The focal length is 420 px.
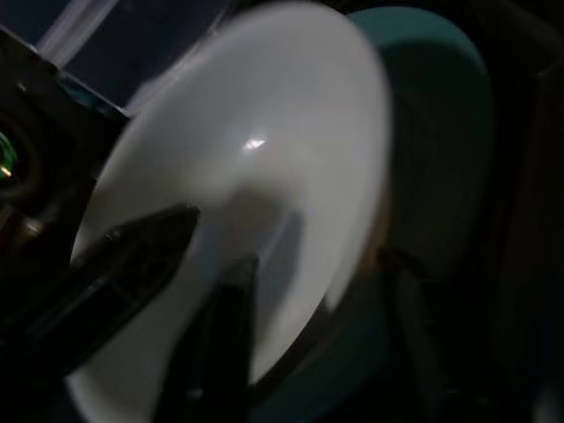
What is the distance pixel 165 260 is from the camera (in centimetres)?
14.3

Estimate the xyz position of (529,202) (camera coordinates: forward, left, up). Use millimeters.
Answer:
(140, -83, 3)

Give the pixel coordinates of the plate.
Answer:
(445, 115)

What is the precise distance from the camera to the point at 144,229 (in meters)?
0.14

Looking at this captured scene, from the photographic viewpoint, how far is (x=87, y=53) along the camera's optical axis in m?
0.38

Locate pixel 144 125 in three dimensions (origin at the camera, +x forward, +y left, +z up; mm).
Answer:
(201, 66, 41)

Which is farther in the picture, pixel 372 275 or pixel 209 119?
pixel 209 119

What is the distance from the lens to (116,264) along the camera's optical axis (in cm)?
12.6

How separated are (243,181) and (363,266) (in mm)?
110

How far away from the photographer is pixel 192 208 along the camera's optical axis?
0.525ft

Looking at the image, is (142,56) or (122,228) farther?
(142,56)

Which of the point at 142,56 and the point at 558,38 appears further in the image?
the point at 142,56

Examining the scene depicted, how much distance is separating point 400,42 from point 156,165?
139 mm

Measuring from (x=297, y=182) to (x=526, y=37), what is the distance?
116 millimetres

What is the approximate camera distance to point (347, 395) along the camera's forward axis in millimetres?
140

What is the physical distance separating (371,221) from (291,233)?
2.86 inches

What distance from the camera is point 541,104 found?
156 mm

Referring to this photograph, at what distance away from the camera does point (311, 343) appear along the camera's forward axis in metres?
0.10
